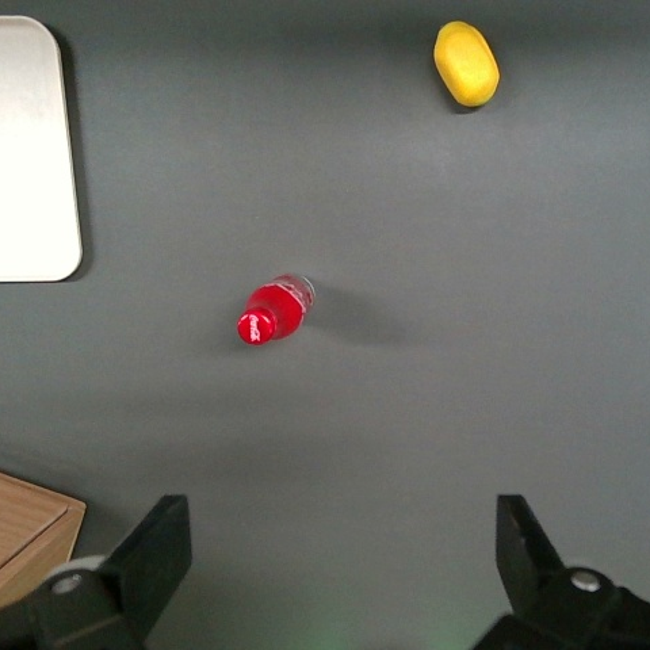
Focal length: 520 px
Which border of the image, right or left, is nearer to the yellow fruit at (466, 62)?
right
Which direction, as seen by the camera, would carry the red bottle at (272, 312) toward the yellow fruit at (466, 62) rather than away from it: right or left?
right
